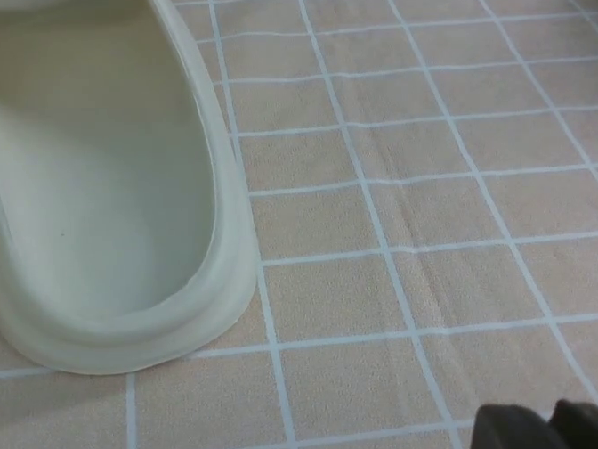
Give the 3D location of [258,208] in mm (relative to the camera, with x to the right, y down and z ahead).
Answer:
(-16, -7, 317)

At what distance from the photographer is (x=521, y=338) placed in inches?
10.83

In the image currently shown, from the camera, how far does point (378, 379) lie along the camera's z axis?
0.26 m

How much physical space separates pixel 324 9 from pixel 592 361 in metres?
0.24

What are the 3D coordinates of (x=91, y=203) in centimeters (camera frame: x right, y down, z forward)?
(-7.6, -0.8, 29.1)

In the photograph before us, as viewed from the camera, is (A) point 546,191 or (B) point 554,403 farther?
(A) point 546,191

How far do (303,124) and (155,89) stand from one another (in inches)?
2.70

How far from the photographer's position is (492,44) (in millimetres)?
416

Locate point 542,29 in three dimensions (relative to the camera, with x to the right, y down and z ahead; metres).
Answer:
(0.122, -0.098, 0.426)

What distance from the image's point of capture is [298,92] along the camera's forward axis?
377 millimetres

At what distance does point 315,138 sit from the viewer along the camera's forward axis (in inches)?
13.88

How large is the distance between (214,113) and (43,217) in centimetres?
7.3

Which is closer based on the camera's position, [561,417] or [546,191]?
[561,417]

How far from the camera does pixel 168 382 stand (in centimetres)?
25.3

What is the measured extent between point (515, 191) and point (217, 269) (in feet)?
0.46

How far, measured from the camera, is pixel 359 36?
41.5 cm

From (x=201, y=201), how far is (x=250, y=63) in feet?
0.45

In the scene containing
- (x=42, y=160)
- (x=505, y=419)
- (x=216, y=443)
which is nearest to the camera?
(x=505, y=419)

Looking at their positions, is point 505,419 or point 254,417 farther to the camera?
point 254,417

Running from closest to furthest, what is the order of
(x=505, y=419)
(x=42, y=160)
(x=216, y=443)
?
(x=505, y=419), (x=216, y=443), (x=42, y=160)

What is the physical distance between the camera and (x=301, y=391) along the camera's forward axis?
25.3cm

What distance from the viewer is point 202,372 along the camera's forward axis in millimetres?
256

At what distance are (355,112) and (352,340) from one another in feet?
0.43
